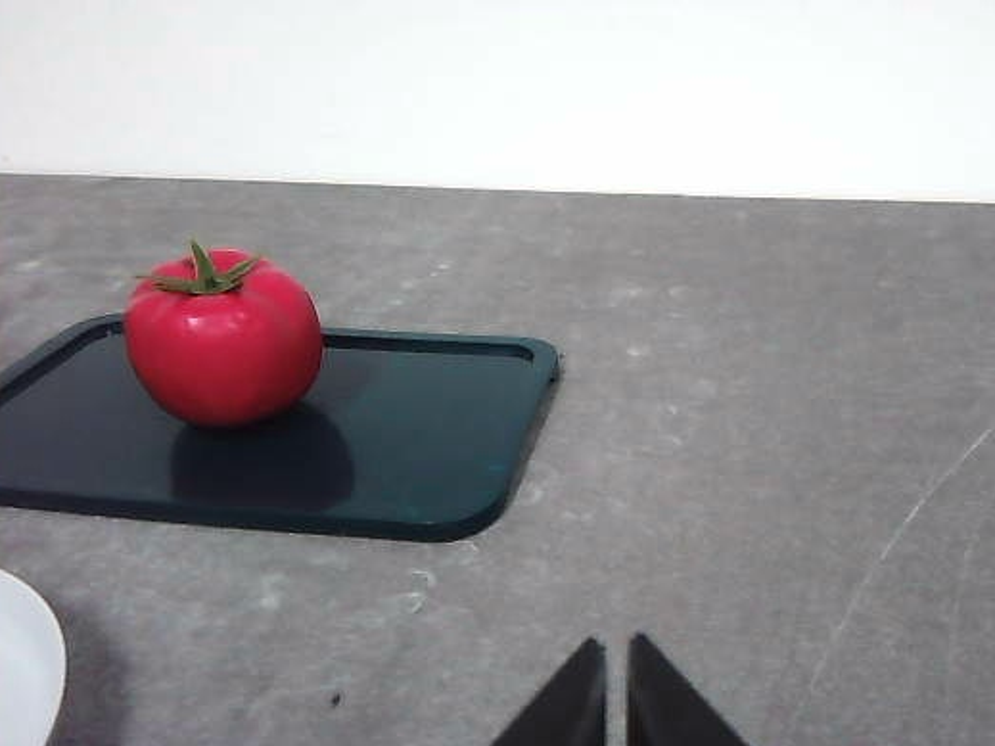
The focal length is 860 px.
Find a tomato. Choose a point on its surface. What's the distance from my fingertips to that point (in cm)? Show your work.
Where the fingertips would meet: pixel (618, 665), depth: about 12.3 cm
Tomato: pixel (223, 336), depth: about 35.5 cm
Ahead = object depth - fingertip depth = 35.5 - 12.3 = 23.2 cm
Right of the fingertips: about -16.0 cm
Down from the fingertips: about -7.9 cm
Total distance = sqrt(ahead^2 + right^2 + down^2) = sqrt(23.2^2 + (-16.0)^2 + (-7.9)^2) = 29.3 cm
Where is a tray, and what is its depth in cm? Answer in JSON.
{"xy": [407, 442], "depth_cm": 38.1}
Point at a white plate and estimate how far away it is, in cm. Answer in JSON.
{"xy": [23, 641], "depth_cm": 26.9}
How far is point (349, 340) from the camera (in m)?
0.46
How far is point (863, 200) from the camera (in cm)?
68.0
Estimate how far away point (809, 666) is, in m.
0.28
